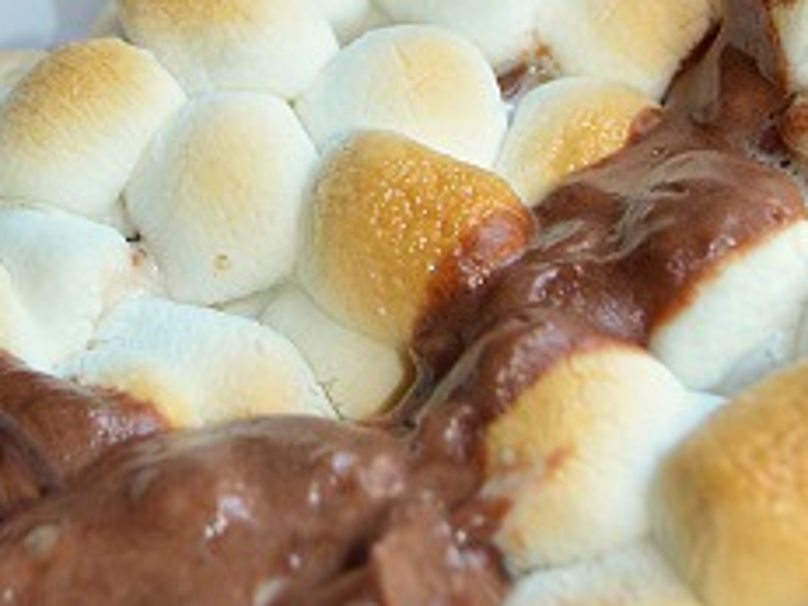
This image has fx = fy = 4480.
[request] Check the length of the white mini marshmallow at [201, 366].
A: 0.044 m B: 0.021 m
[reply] B
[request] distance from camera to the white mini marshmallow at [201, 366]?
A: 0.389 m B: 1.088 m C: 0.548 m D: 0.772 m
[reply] A
